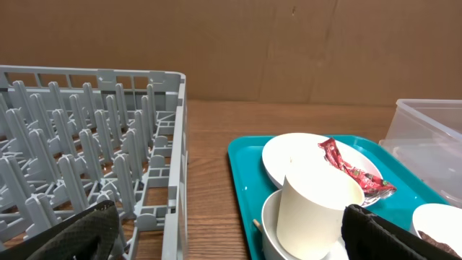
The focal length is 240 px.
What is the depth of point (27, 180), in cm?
30.0
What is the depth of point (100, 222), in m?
0.082
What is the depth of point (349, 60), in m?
0.602
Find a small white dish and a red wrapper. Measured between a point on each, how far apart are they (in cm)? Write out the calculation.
Small white dish: at (437, 217), depth ≈ 27.0 cm
Red wrapper: at (376, 186), depth ≈ 32.6 cm
Offset in the image plane ≈ 4.3 cm
Depth offset = 32.6 - 27.0 = 5.6 cm
Total distance = √(offset in the image plane² + depth offset²) = √(4.3² + 5.6²) = 7.1 cm
